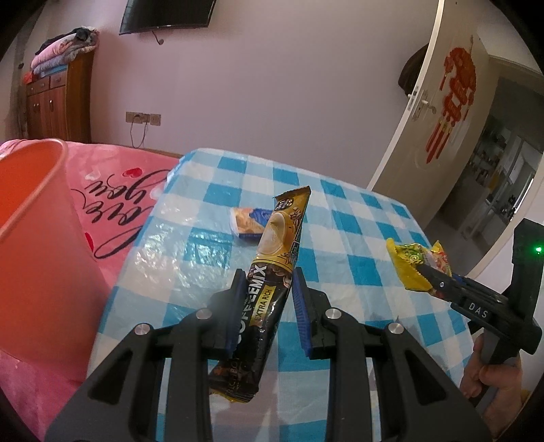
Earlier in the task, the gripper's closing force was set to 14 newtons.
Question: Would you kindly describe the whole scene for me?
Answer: The scene is a room with pale walls and a table with a blue and white checked covering, with a small packet lying on it. Two black grippers each hold a packet, one in the foreground and one at the right, where a hand is also visible. A large orange container stands at the left near a pink surface with a dark design, and a door stands open at the right.

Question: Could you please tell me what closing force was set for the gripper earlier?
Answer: 14 newtons

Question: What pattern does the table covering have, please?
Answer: It has a blue and white checked pattern.

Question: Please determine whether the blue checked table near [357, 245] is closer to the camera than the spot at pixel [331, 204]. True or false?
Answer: True.

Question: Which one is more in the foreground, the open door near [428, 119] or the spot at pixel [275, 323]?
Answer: The spot at pixel [275, 323].

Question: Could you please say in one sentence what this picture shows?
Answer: A black gripper holds a dark packet over a table with a blue and white checked covering, while another gripper at the right holds a yellow packet.

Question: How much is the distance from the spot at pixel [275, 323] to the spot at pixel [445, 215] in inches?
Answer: 153.8 inches.

